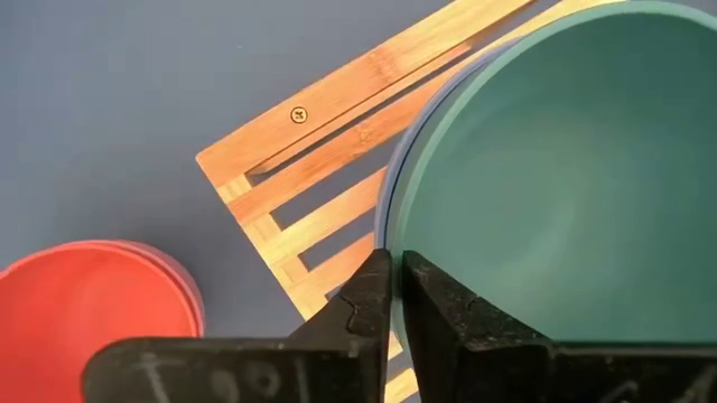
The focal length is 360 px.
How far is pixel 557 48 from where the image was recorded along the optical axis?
0.119m

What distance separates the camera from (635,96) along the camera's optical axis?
13.6cm

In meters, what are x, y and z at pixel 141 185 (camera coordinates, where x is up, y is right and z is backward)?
(0.015, -0.187, -0.308)

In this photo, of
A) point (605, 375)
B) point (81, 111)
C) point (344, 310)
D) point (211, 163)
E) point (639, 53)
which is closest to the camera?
point (605, 375)

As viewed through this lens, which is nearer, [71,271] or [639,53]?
[639,53]

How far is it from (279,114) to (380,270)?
0.121 metres

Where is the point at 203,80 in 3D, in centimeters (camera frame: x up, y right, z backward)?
(10.3, -13.1, -30.1)

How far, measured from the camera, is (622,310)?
155mm

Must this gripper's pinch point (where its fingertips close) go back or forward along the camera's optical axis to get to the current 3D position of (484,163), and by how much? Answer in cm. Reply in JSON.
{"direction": "forward", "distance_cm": 4.0}

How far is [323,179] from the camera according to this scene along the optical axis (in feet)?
0.623

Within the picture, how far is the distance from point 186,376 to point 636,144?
0.581 feet

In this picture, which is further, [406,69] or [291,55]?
[291,55]

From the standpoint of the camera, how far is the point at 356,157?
191 millimetres

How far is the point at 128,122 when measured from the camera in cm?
29.8

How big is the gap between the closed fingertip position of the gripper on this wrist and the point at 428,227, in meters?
0.043

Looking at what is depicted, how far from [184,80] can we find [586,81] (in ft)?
0.951

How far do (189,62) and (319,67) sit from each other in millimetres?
107

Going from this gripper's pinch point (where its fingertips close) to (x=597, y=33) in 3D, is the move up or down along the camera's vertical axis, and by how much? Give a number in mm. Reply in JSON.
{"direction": "up", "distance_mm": 72}

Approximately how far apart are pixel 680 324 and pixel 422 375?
13.4cm

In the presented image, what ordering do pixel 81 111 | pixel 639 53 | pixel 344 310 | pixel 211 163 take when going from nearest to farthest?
1. pixel 344 310
2. pixel 639 53
3. pixel 211 163
4. pixel 81 111

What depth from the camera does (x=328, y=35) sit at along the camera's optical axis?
0.309 metres

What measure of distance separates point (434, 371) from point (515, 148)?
0.356 ft

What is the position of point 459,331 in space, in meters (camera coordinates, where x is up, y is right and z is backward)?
(-0.021, 0.017, -0.060)

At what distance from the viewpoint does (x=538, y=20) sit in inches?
7.58

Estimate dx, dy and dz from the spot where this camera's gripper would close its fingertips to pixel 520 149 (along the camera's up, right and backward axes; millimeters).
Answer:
(41, 56, -41)

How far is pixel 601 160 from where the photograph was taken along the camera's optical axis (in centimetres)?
15.3

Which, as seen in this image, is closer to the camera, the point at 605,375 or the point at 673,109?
the point at 605,375
